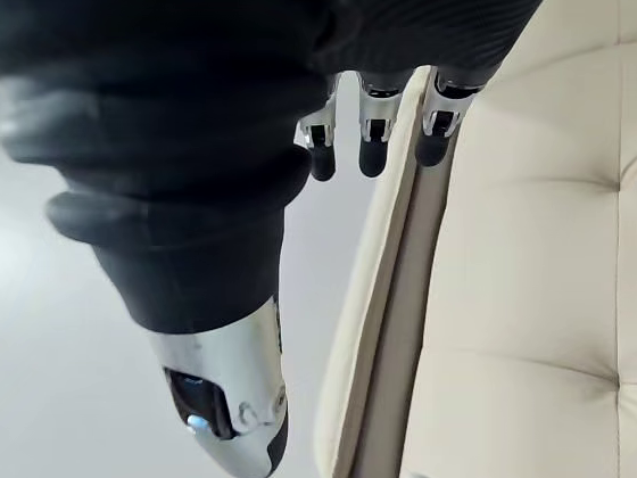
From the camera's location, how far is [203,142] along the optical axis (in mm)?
51

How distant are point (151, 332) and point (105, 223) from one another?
26 mm

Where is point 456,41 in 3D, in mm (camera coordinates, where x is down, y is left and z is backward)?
(-40, -28, -70)

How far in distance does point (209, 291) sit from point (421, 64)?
0.066 metres

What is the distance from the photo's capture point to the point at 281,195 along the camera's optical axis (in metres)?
0.064

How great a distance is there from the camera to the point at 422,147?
160 mm

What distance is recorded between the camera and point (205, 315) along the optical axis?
0.217ft

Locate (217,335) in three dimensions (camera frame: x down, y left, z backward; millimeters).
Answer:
(19, 20, -68)

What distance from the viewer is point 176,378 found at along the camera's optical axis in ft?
0.238

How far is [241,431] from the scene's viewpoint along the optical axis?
77 mm

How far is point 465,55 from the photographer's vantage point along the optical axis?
0.075 meters

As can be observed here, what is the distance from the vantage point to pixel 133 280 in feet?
0.203

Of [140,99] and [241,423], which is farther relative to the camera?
[241,423]

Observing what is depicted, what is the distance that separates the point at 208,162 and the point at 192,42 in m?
0.016

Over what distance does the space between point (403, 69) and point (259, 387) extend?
7.7 cm

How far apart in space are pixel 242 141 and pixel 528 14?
2.57 inches

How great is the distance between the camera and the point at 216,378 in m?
0.071

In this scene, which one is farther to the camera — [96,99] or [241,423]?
[241,423]

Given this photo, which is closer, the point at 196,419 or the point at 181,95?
the point at 181,95

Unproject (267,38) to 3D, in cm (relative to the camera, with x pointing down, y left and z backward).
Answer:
(-2.8, 0.7, -4.8)
